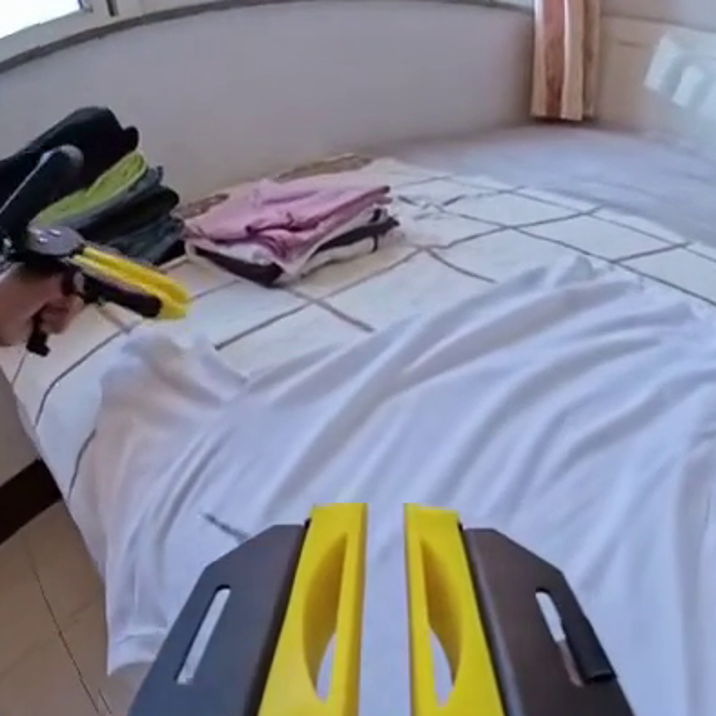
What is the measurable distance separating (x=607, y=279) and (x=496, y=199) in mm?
427

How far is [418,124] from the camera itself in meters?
1.697

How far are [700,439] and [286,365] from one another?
38.8 cm

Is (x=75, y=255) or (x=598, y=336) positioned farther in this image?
(x=598, y=336)

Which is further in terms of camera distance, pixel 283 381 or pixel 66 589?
pixel 66 589

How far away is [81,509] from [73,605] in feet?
2.558

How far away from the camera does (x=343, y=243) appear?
76.8 centimetres

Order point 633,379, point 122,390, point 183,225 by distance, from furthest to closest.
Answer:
point 183,225
point 122,390
point 633,379

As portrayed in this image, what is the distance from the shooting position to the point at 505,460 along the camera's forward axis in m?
0.365

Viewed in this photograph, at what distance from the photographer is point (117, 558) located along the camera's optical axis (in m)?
0.393

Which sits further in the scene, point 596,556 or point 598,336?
point 598,336

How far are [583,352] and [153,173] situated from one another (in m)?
0.777

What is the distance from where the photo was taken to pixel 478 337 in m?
0.516

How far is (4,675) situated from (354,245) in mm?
1171

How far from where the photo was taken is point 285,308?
65.5 centimetres

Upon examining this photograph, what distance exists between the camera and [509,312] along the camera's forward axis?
55.1cm

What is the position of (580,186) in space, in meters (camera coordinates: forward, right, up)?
(1.129, 0.480, 0.422)

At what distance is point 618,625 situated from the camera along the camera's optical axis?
0.780 ft

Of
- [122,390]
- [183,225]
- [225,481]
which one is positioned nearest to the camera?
[225,481]

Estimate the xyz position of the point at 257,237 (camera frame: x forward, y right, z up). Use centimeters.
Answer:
(73.1, -13.6, 17.2)

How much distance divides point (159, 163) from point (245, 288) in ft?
2.465

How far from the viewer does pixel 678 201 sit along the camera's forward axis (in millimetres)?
1087

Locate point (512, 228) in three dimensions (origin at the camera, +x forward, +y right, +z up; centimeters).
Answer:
(84.9, 24.5, 22.5)
